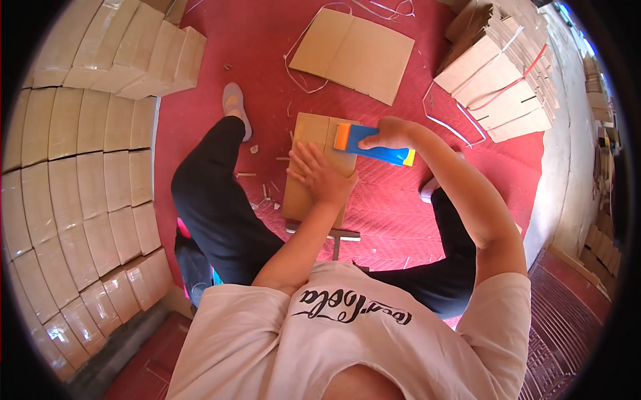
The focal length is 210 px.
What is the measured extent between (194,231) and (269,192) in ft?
1.406

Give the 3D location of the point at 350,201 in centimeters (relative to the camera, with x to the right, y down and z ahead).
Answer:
(12.5, 0.9, 71.6)

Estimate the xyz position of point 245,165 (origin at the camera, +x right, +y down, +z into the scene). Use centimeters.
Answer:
(-25.9, -12.5, 72.6)

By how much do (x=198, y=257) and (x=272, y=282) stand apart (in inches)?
12.95

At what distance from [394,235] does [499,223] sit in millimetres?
565

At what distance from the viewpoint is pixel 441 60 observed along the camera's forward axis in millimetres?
547

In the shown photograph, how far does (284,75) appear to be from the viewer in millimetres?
634

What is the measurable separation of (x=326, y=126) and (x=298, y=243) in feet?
0.841

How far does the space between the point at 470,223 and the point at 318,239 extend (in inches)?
10.14

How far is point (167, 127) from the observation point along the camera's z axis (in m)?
0.723

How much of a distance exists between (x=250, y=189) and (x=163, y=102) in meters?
0.638

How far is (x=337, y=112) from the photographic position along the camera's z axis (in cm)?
65.0

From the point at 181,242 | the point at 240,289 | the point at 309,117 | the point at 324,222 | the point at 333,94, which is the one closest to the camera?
the point at 240,289

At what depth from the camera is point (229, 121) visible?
0.561 m

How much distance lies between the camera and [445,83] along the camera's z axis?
21.68 inches

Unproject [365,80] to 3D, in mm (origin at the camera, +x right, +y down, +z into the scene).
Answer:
(176, -413, 611)

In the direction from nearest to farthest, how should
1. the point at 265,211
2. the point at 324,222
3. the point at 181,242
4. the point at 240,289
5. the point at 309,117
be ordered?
the point at 240,289 < the point at 324,222 < the point at 309,117 < the point at 181,242 < the point at 265,211

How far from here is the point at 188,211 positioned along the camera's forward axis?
0.999 feet

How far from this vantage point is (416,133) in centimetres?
26.9

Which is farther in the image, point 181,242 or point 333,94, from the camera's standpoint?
point 333,94

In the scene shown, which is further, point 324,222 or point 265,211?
point 265,211

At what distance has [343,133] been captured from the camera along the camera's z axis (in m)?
0.395

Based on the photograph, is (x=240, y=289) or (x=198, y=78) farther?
(x=198, y=78)
